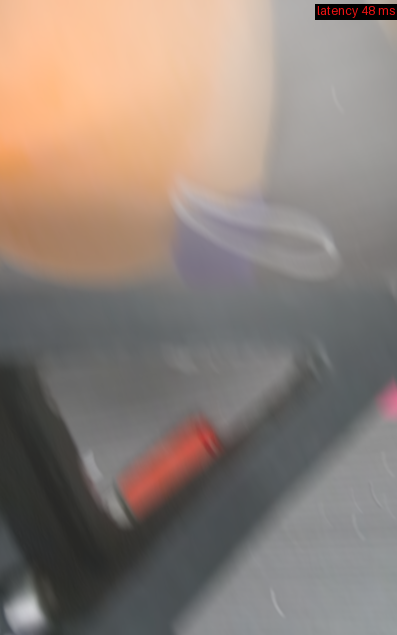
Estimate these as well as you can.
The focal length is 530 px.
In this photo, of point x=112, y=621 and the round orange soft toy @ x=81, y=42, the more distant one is the round orange soft toy @ x=81, y=42.
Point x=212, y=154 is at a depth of 14 cm.
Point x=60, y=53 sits 12 cm from the camera.
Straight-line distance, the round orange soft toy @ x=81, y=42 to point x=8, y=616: 11 cm.
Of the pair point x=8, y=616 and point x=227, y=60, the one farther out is point x=227, y=60.
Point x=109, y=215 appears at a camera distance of 14 cm.
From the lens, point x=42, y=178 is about 13 cm away.
